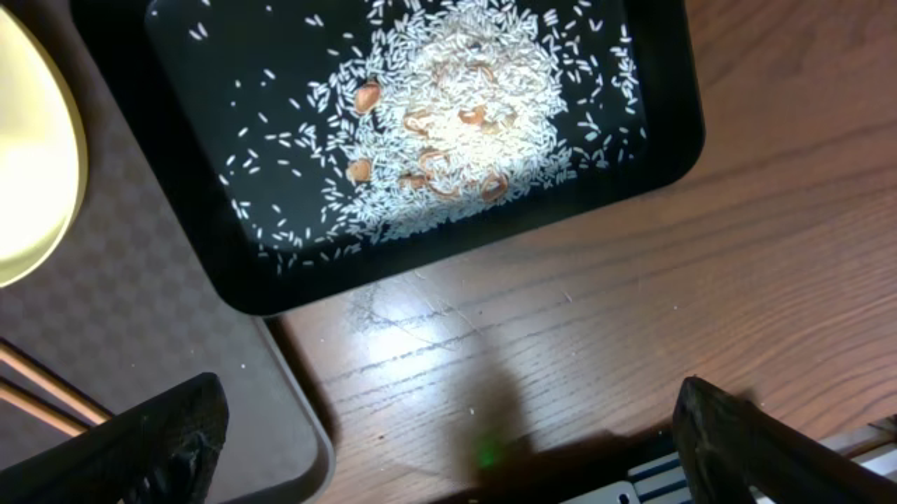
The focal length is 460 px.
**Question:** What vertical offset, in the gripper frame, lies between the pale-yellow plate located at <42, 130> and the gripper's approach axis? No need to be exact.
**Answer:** up by 3 cm

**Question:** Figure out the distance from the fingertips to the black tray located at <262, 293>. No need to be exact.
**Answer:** 21 cm

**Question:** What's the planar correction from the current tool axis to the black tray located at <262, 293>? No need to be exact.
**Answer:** left by 11 cm, then down by 7 cm

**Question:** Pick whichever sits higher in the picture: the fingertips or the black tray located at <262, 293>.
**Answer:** the black tray located at <262, 293>

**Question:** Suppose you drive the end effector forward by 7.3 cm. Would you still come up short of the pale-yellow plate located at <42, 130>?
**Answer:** yep

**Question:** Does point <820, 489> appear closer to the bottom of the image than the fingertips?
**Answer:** yep

